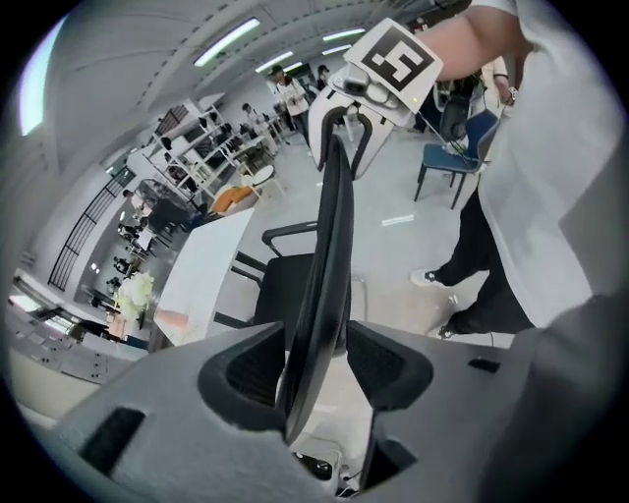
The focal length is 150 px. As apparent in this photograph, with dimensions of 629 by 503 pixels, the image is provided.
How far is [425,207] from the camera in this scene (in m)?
1.149

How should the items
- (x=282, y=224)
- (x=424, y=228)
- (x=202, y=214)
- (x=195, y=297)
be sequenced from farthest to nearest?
(x=202, y=214), (x=282, y=224), (x=424, y=228), (x=195, y=297)

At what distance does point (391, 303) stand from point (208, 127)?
468.9cm

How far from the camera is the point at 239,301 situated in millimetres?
1376

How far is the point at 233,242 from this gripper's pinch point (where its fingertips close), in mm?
622

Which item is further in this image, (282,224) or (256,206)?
(256,206)

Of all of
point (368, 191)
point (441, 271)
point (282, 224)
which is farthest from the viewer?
point (282, 224)

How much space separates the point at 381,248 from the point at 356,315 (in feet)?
1.876

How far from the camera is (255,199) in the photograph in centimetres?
235.9

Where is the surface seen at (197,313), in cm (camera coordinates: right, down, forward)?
(-46.2, 25.4, 47.2)

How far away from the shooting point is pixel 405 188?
134.6 centimetres

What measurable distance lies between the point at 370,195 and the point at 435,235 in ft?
2.528

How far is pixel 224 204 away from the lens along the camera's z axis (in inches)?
86.16

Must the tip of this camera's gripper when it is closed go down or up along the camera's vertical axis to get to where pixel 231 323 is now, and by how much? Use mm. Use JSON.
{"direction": "down", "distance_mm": 326}

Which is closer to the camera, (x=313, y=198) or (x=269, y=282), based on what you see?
(x=269, y=282)

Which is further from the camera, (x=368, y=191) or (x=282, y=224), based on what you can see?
(x=282, y=224)

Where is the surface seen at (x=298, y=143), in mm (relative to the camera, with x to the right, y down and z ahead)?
(-393, -2734, 3322)

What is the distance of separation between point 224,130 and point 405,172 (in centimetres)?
397.4

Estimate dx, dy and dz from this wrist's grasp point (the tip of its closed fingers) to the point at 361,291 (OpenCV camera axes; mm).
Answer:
(341, 250, 927)

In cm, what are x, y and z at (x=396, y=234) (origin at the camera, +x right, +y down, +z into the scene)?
(69.9, -13.3, 115.1)

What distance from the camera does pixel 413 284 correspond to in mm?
915

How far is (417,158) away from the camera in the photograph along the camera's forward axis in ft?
4.948

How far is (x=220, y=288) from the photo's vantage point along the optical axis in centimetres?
49.6

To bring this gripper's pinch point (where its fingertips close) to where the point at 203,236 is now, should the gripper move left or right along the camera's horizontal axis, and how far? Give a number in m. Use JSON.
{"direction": "left", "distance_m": 0.684}

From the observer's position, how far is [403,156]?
161.8cm

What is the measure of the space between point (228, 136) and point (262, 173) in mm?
2421

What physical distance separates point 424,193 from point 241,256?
5.539ft
